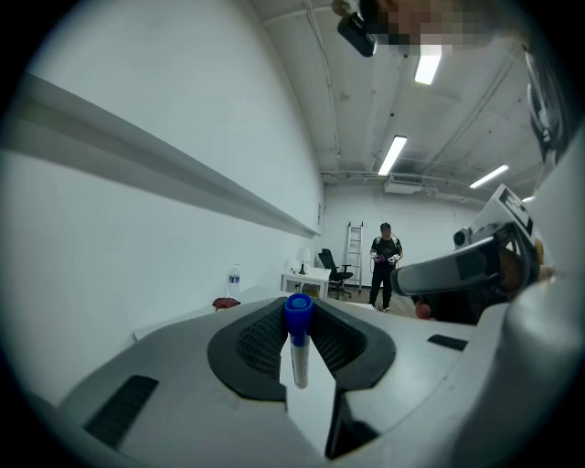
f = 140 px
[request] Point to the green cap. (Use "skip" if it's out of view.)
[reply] skip
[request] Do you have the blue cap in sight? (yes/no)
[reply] yes
